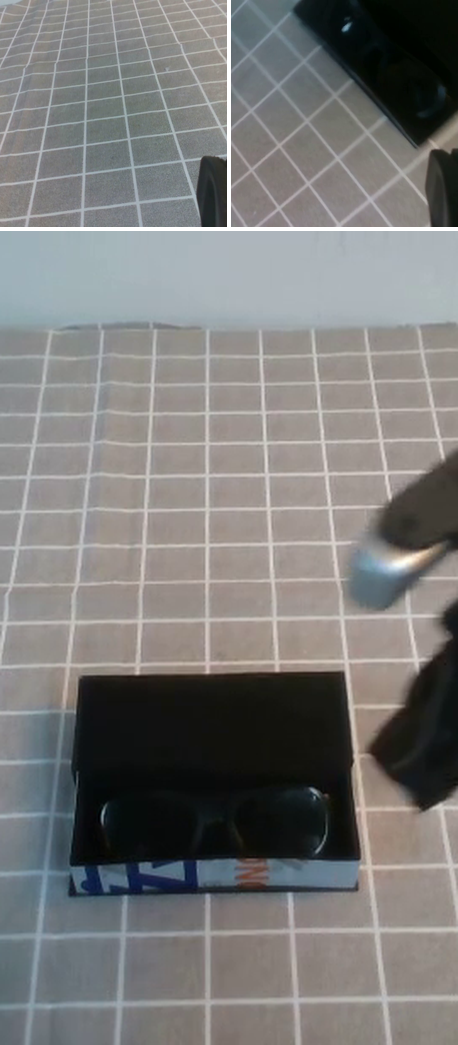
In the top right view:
The case seen at 437,32 is how far from the camera? -> 25.0 centimeters
How far apart are the case seen at 437,32 and the surface at 427,92 in real space, point to point? -> 5.3 centimeters
Next, the distance between the surface at 398,65 and the surface at 231,38. -> 18.4 centimeters
Length of the straight line joining the surface at 312,170 and the surface at 354,188? -> 4.5 centimeters
